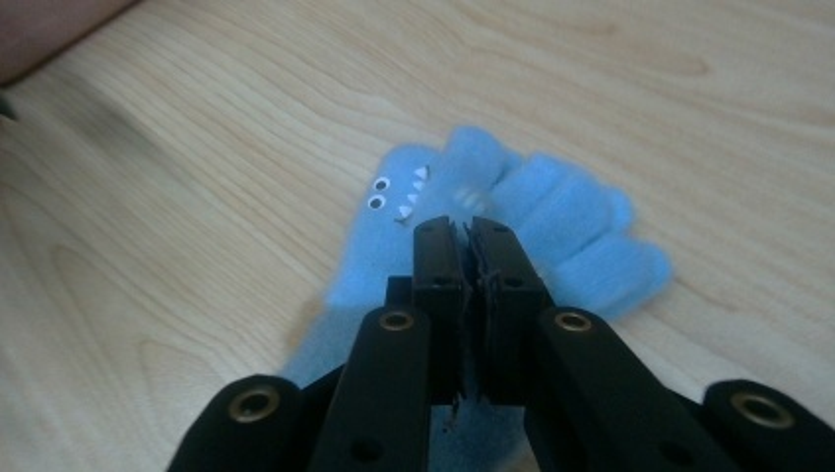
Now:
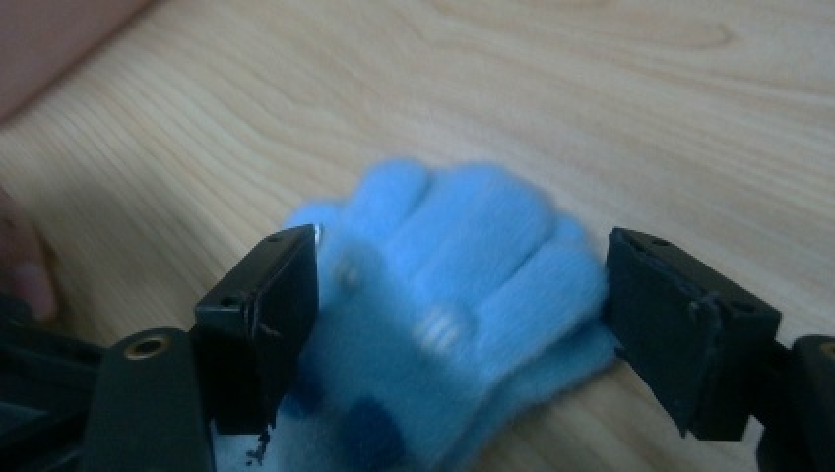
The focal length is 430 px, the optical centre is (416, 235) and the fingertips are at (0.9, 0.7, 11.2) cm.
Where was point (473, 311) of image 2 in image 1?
[554, 271]
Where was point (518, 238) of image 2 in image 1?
[590, 226]
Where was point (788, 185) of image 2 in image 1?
[753, 179]
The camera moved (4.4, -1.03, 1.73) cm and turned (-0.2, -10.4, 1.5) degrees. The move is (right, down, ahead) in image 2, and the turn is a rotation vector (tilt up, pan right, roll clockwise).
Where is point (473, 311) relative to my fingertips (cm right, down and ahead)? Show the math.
In image 1: (554, 271)
Lens distortion: small
Corrected for the turn = (554, 271) rotated by (0.2, 10.4, -1.5) degrees = (647, 267)
Parallax in x = 647 - 473 = 174 px
Pixels from centre = 647 - 416 = 231 px
Depth = (focal length × move right - pixels from centre × move ahead) / parallax = (430 × 4.4 - 231 × 1.73) / 174 = (1892 - 399.63) / 174 = 1492.37 / 174 = 8.6 cm
Right of the camera = (x - centre x) × depth / focal length = (473 - 416) × 8.6 / 430 = 1.1 cm
Down from the camera = (y - centre y) × depth / focal length = (311 - 235) × 8.6 / 430 = 1.5 cm
Offset = (right, down, depth) - fingertips = (1.1, 1.5, 8.6) - (0.9, 0.7, 11.2) = (0.2, 0.8, -2.6) cm
Is that point where the fingertips would close? maybe
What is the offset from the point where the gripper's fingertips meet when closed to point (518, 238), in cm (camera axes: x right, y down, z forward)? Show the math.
In image 1: (590, 226)
Lens distortion: small
Corrected for the turn = (590, 226) rotated by (0.2, 10.4, -1.5) degrees = (689, 217)
Parallax in x = 689 - 518 = 171 px
Pixels from centre = 689 - 416 = 273 px
Depth = (focal length × move right - pixels from centre × move ahead) / parallax = (430 × 4.4 - 273 × 1.73) / 171 = (1892 - 472.29) / 171 = 1419.71 / 171 = 8.3 cm
Right of the camera = (x - centre x) × depth / focal length = (518 - 416) × 8.3 / 430 = 2.0 cm
Down from the camera = (y - centre y) × depth / focal length = (238 - 235) × 8.3 / 430 = 0.1 cm
Offset = (right, down, depth) - fingertips = (2.0, 0.1, 8.3) - (0.9, 0.7, 11.2) = (1.1, -0.6, -2.9) cm
Is that point where the fingertips would close? maybe
